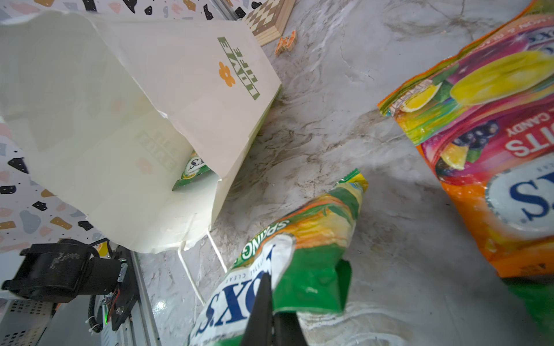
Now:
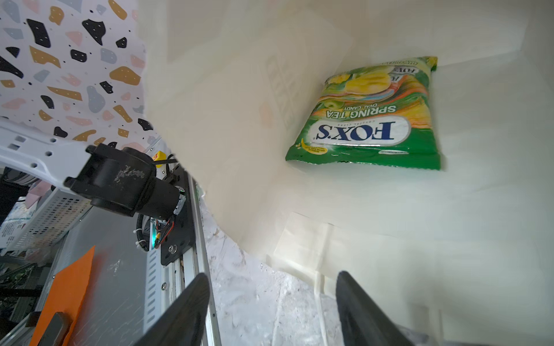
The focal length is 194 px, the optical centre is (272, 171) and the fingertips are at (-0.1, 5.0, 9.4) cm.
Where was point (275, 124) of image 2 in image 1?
[156, 169]
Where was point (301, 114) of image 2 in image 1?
[182, 159]
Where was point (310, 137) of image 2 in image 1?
[187, 170]
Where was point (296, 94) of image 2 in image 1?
[172, 148]
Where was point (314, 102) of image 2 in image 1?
[191, 149]
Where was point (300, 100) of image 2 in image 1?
[178, 151]
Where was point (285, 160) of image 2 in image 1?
[172, 190]
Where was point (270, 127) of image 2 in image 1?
[151, 172]
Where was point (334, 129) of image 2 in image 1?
[199, 159]
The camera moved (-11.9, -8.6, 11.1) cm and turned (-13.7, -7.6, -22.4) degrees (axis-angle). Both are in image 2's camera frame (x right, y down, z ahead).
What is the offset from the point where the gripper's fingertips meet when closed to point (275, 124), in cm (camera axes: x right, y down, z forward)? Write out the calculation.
Match in image 1: (156, 169)
Lens distortion: small
With the camera's turn undone = (156, 169) rotated by (13.7, 7.6, 22.4) degrees = (201, 85)
Shift in x = 201 - 275 = -74 px
Pixels from centre = 201 - 272 = -71 px
Depth = (focal length · move right - pixels from centre · move ahead) / shift = (194 · (-11.9) - (-71) · 11.1) / (-74) = (-2308.6 - (-788.1)) / (-74) = -1520.5 / (-74) = 20.5 cm
Right of the camera ≈ 0.3 cm
Down from the camera ≈ -4.7 cm
From the fingertips = (right, down, depth) - fingertips = (0.3, -4.7, 20.5) - (-0.1, 5.0, 9.4) = (0.4, -9.7, 11.1) cm
Would closing now pinch that exact spot? no
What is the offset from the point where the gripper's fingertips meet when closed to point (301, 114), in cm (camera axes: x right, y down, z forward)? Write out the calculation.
Match in image 1: (182, 159)
Lens distortion: small
With the camera's turn undone = (182, 159) rotated by (13.7, 7.6, 22.4) degrees = (227, 84)
Shift in x = 227 - 301 = -74 px
Pixels from centre = 227 - 272 = -45 px
Depth = (focal length · move right - pixels from centre · move ahead) / shift = (194 · (-11.9) - (-45) · 11.1) / (-74) = (-2308.6 - (-499.5)) / (-74) = -1809.1 / (-74) = 24.4 cm
Right of the camera ≈ 3.6 cm
Down from the camera ≈ -6.7 cm
From the fingertips = (right, down, depth) - fingertips = (3.6, -6.7, 24.4) - (-0.1, 5.0, 9.4) = (3.7, -11.7, 15.0) cm
Would closing now pinch that exact spot? no
